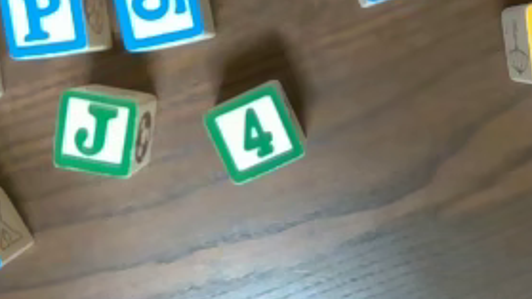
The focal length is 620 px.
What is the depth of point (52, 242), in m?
0.272
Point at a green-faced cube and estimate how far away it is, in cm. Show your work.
Pixel: (252, 126)
Opposite edges: (217, 151), (295, 115)
Span in pixels = sqrt((295 - 217)^2 + (151 - 115)^2) = 86 px
Physical span: about 3.2 cm
Distance = focal length * physical span / span in pixels = 620 * 3.2 / 86 = 23.1 cm
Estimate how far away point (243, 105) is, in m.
0.232
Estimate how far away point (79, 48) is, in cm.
22.9
